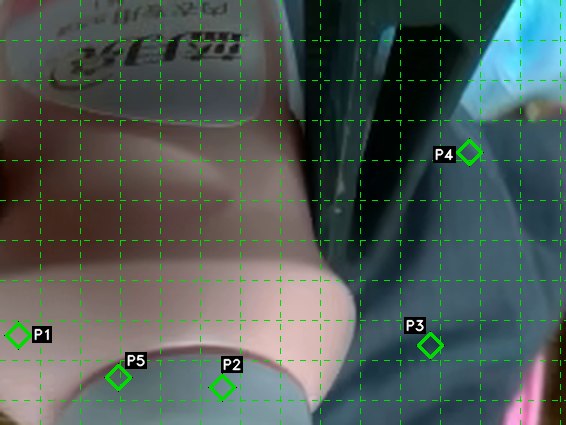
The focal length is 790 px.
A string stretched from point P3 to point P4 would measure 7 centimetres.
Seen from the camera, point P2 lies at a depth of 9 centimetres.
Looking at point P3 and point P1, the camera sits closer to point P1.
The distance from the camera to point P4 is 20 centimetres.
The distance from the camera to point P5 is 9 centimetres.
